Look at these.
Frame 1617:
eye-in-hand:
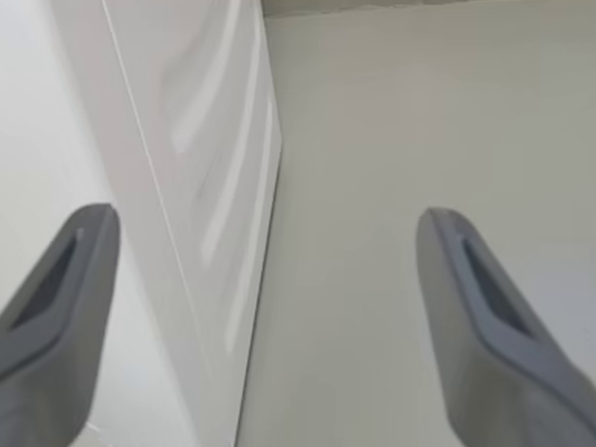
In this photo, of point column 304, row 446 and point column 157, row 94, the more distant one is point column 304, row 446.
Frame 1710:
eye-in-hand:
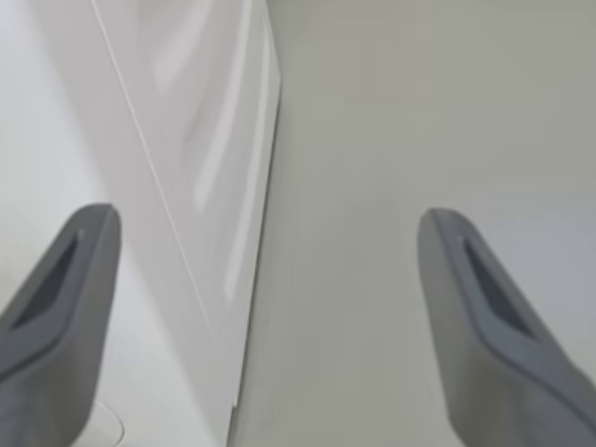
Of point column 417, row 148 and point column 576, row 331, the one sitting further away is point column 417, row 148.
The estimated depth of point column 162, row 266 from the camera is thirty-nine centimetres.
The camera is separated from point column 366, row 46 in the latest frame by eighty-four centimetres.
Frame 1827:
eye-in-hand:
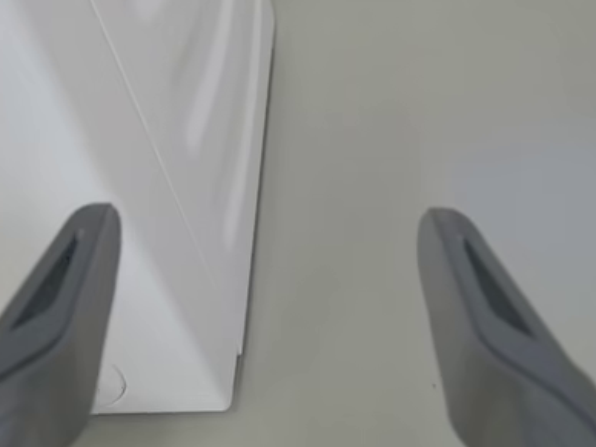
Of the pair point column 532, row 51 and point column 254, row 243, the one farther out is point column 532, row 51.
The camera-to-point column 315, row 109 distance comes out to sixty-eight centimetres.
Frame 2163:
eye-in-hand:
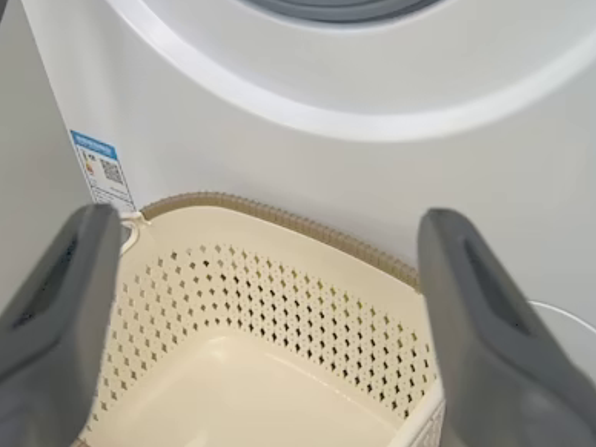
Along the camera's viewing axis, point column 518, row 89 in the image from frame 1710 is seventy-six centimetres out.
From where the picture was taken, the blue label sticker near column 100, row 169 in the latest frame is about seventy-three centimetres away.
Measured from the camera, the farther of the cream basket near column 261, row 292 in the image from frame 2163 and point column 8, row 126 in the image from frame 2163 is point column 8, row 126 in the image from frame 2163.
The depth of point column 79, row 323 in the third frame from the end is nine centimetres.
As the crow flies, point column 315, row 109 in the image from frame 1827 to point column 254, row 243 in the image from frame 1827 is fifteen centimetres.
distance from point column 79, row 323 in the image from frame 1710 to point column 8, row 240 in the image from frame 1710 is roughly twenty-eight centimetres
